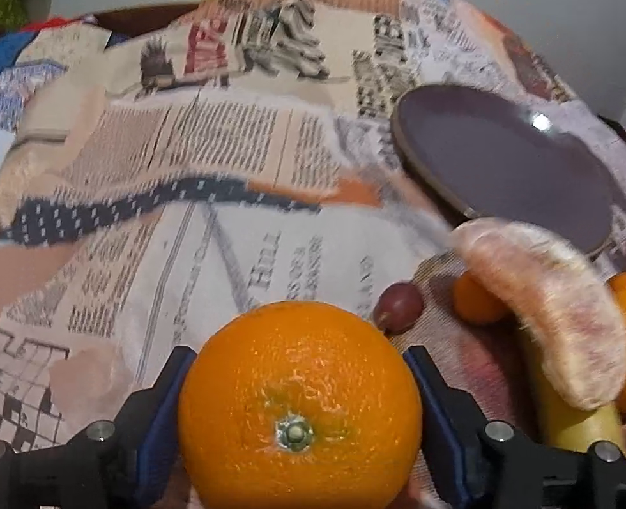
The smaller mandarin at (x=477, y=299) is at a depth of 17.1 cm.
distance from the red grape at (x=397, y=305) to the peeled pomelo segment at (x=550, y=315) is roughly 6.7 cm
Taking depth into account, the newspaper-print cloth at (x=186, y=238) and the smaller mandarin at (x=477, y=299) are 13.9 cm apart.
The distance from the camera to the red grape at (x=397, y=305) is 16.5 cm.
Depth comparison of point (x=157, y=364) and the newspaper-print cloth at (x=186, y=238): the farther is the newspaper-print cloth at (x=186, y=238).
In camera coordinates, the peeled pomelo segment at (x=550, y=315) has a depth of 14.0 cm.
